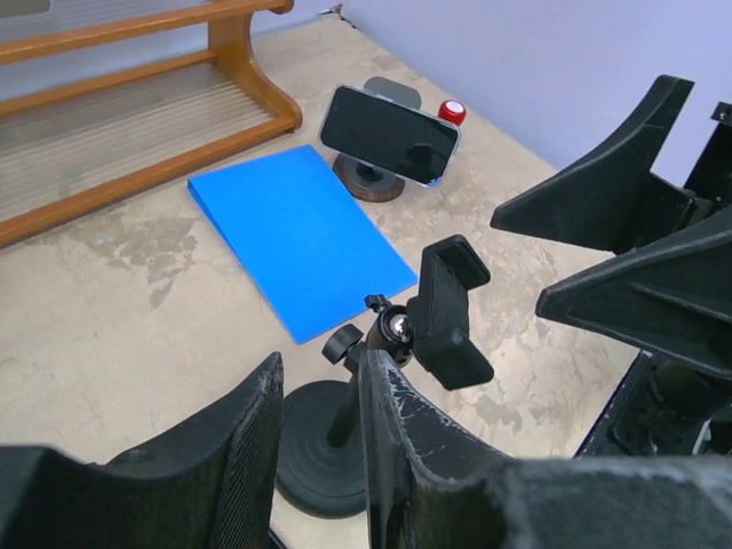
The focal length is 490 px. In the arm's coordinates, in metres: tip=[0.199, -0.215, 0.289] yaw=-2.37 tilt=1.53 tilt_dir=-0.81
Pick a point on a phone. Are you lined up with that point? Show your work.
Phone: pixel (384, 134)
Spot straight below the gripper: below the picture
Offset right in the picture ≈ 0.075 m
Offset up in the picture ≈ 0.397 m
Picture right, in the arm's axes = (cos(yaw), sin(yaw)) = (cos(-2.37), sin(-2.37)) = (-0.717, -0.697)
Picture up, in the arm's axes = (-sin(yaw), cos(yaw)) = (0.697, -0.717)
Move = offset right × picture right + offset up × picture up = 0.075 × (-0.717, -0.697) + 0.397 × (0.697, -0.717) = (0.223, -0.337) m
Goal = tip + move = (0.199, -0.215) + (0.223, -0.337) = (0.422, -0.552) m
Length of the move = √(0.223² + (-0.337)²) = 0.404 m
Lined up (within 0.02 m)? 0.404 ≥ 0.02, so no
